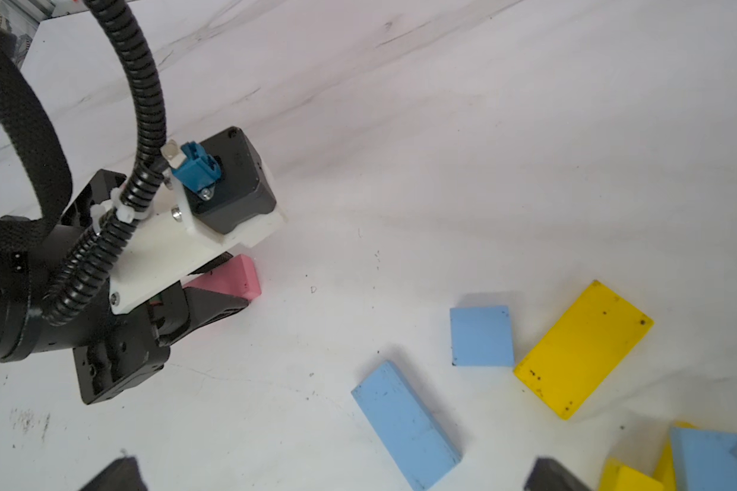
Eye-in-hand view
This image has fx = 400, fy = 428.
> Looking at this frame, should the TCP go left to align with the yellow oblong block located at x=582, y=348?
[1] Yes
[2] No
2
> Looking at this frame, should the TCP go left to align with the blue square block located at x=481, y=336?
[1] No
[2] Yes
1
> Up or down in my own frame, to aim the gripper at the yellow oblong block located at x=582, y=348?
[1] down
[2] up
1
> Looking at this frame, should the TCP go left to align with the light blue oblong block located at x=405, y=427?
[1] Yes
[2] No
2
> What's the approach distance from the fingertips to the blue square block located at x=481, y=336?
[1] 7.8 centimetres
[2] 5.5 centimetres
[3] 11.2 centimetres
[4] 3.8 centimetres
3
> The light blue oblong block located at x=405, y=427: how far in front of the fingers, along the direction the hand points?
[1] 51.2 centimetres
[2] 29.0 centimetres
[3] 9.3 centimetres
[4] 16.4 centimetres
3
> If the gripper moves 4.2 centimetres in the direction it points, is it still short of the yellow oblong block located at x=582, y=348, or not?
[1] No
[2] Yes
2
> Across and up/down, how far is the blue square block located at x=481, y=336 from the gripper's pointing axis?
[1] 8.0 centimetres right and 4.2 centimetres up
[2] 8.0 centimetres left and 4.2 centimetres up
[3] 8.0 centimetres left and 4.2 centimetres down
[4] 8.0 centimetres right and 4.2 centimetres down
4
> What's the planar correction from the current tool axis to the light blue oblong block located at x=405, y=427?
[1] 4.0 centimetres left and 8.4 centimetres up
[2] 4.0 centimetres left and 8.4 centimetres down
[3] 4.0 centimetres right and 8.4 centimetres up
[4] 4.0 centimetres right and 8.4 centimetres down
4
